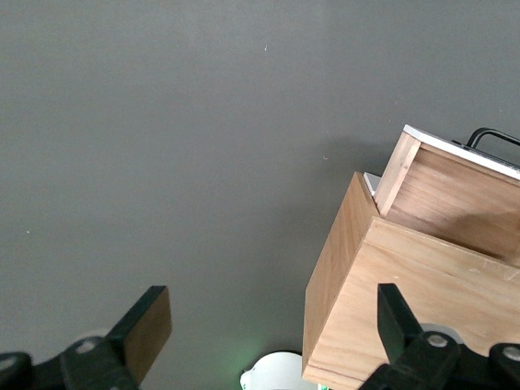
Tell me how far the end effector's fingertips are from the handle.
approx. 38.6 centimeters
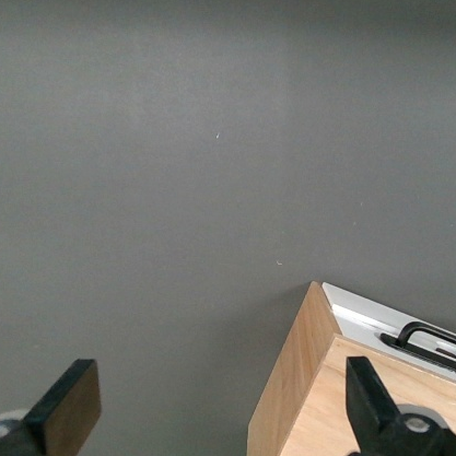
Tell me how far the end effector's fingertips are from the handle.
approx. 36.8 centimeters
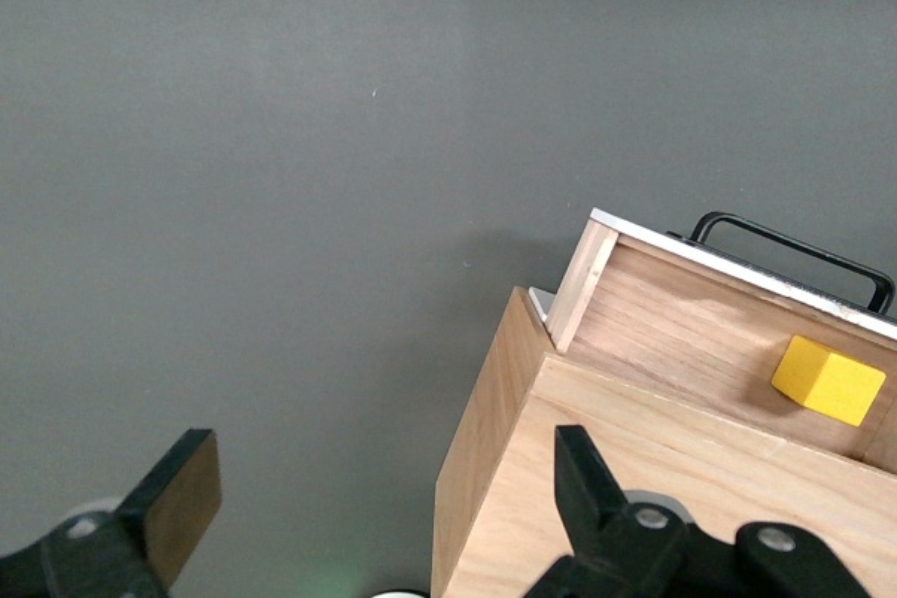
Tell me how far the end effector's fingertips are from the block.
approx. 44.1 centimeters
